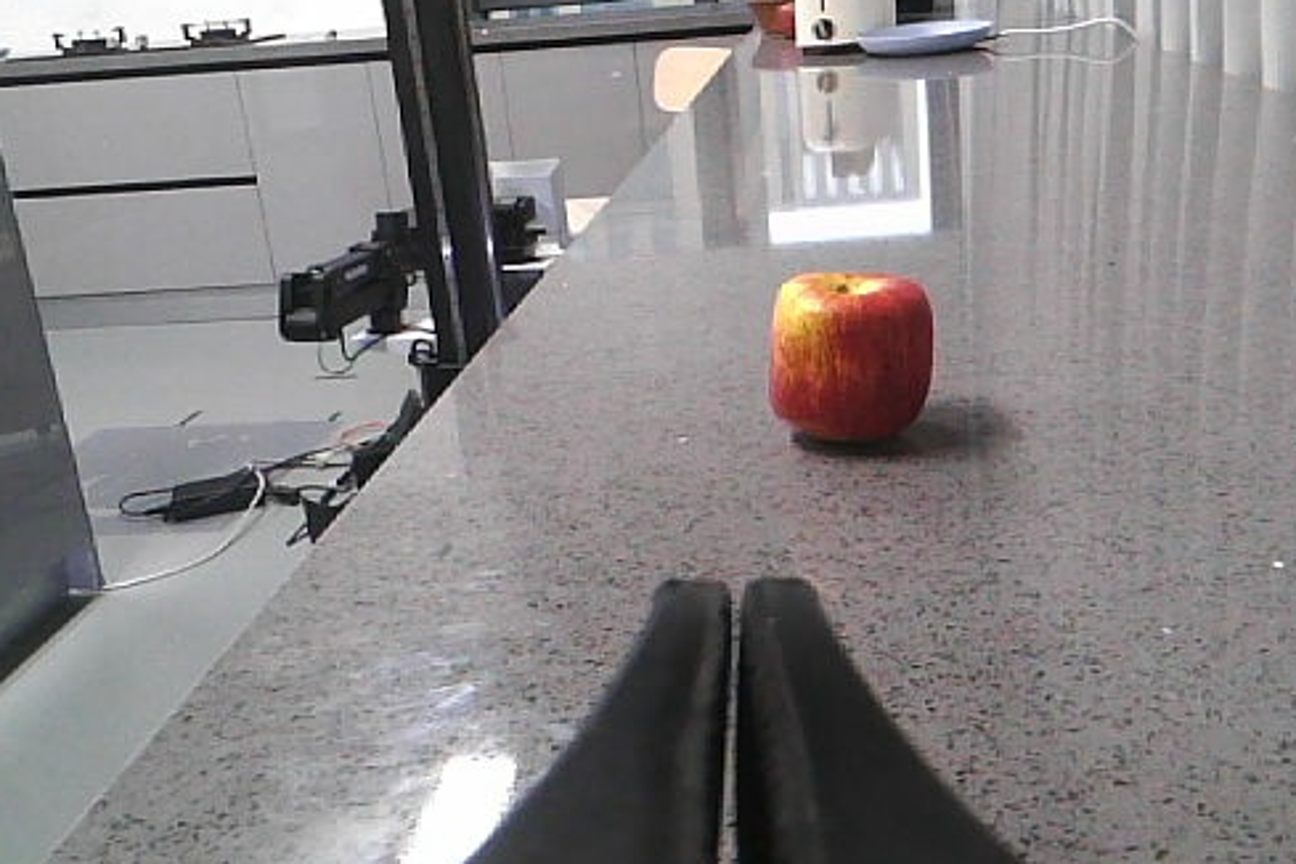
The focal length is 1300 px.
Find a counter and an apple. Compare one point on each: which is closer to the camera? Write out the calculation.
Counter: pixel (1217, 632), depth ≈ 37.4 cm
Apple: pixel (852, 359), depth ≈ 50.4 cm
Compare the depths: 37.4 < 50.4
Closer to the camera: counter
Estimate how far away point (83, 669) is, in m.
2.149
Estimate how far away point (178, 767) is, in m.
0.354
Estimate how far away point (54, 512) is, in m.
2.308
